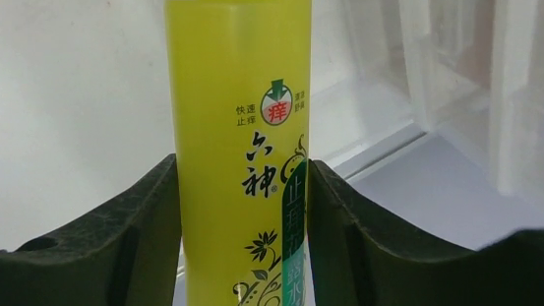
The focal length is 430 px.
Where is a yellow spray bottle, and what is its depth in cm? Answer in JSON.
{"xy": [242, 66], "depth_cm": 11.1}
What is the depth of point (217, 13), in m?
0.11
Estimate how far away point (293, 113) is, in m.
0.12
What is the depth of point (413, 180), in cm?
45.1
